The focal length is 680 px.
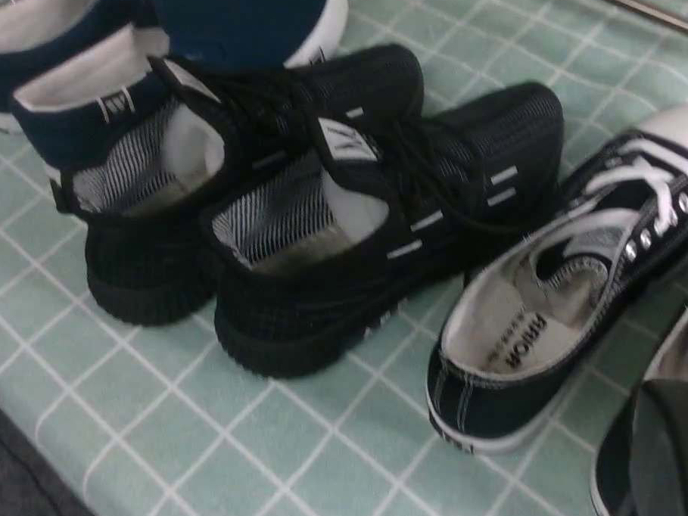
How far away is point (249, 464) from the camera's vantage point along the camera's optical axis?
378 millimetres

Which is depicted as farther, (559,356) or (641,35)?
(641,35)

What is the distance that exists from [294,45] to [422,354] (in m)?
0.249

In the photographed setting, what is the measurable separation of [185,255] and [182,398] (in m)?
0.083

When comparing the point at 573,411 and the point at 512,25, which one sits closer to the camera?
the point at 573,411

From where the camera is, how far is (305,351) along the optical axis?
37.9cm

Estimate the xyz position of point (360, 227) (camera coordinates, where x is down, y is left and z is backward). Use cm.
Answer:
(-1.7, -0.9, -37.2)

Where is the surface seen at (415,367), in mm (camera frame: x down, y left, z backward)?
(63, -41, -392)

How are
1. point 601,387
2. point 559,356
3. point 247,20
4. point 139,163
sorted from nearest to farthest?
point 559,356
point 601,387
point 139,163
point 247,20

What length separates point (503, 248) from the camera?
0.393 m

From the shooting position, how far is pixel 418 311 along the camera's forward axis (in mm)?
411

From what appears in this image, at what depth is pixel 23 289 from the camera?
1.552 feet

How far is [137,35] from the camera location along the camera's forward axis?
0.513 m

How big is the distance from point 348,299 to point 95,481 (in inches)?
6.73

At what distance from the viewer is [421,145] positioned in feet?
1.236

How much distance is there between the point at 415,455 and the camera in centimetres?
36.4

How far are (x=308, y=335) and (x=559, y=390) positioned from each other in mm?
141

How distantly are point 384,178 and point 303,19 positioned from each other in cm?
20.3

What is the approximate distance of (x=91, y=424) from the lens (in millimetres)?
409

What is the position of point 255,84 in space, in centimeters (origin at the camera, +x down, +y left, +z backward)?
(-10.4, 5.2, -42.1)

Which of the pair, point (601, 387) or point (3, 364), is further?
point (3, 364)

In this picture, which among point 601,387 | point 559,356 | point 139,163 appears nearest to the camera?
point 559,356

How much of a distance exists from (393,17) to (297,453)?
0.360 meters
